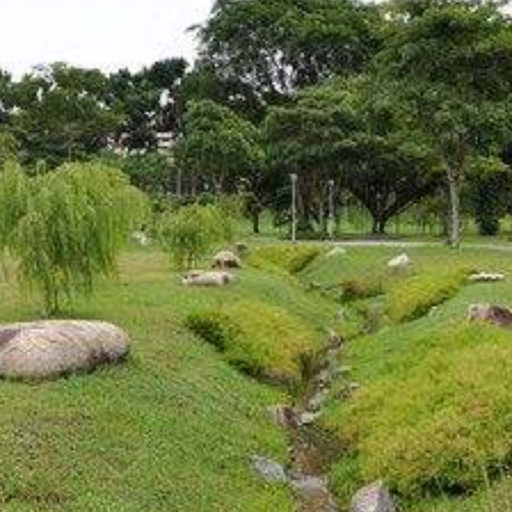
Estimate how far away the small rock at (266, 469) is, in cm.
925.8
